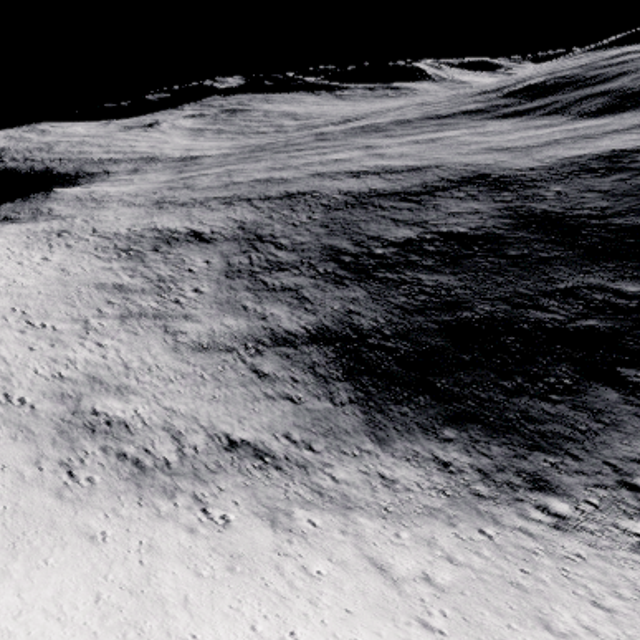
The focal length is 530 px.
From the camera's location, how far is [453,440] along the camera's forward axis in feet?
115

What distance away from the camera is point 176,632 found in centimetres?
2073

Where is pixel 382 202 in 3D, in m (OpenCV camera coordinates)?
(8.71, -17.00, 74.78)

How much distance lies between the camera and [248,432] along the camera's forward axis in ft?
117

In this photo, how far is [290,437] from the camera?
35.7m

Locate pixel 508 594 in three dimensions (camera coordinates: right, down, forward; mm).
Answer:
(7534, 10982, 23816)

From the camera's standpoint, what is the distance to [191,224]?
7332cm

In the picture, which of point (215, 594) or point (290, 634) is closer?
point (290, 634)

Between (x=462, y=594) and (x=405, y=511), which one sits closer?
(x=462, y=594)

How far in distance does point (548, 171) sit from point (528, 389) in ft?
160

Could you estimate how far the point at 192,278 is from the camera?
2206 inches

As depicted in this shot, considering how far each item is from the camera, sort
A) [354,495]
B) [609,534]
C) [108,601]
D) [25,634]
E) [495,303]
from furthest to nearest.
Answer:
1. [495,303]
2. [354,495]
3. [609,534]
4. [108,601]
5. [25,634]

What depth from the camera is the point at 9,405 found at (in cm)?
3357

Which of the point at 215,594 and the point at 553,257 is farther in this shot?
the point at 553,257

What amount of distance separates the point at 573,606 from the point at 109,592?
18.5 metres

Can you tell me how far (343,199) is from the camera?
78.4 meters

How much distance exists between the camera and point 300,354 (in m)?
43.8

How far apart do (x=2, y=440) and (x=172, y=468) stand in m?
10.1

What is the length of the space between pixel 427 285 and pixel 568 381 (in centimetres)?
1734

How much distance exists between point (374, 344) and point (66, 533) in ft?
87.2

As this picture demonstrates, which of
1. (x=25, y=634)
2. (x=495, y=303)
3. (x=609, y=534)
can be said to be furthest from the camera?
(x=495, y=303)

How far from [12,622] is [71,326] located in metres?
28.4

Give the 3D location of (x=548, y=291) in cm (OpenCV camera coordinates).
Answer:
(1951, -274, 4757)
